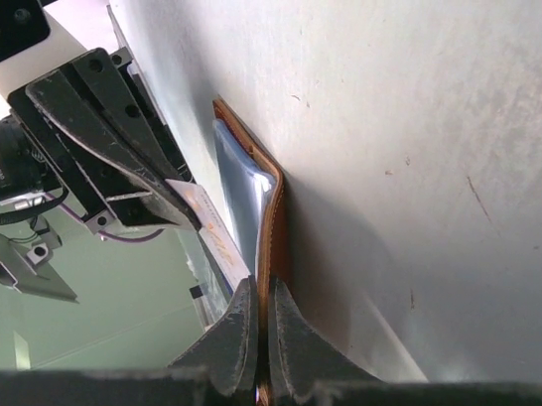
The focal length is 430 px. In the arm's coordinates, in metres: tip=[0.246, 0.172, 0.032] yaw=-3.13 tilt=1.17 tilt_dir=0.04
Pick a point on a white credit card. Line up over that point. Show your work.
White credit card: at (213, 232)
Spot straight below the gripper: (330, 262)
Offset right in the picture ≈ -0.065 m
Offset up in the picture ≈ -0.045 m, after correcting for the viewing angle (in raw pixels, the point is above the landing spot)
Picture right, in the arm's axes = (cos(yaw), sin(yaw)) = (cos(-3.13), sin(-3.13)) = (-1.000, -0.012)
Picture up, in the arm's axes = (-sin(yaw), cos(yaw)) = (0.012, -1.000)
Move = offset right × picture right + offset up × picture up = -0.065 × (-1.000, -0.012) + (-0.045) × (0.012, -1.000) = (0.064, 0.046) m
Goal = tip + move = (0.246, 0.172) + (0.064, 0.046) = (0.310, 0.218) m
Length of the move = √(0.064² + 0.046²) = 0.079 m
Already lined up (within 0.02 m)? 0.079 ≥ 0.02, so no
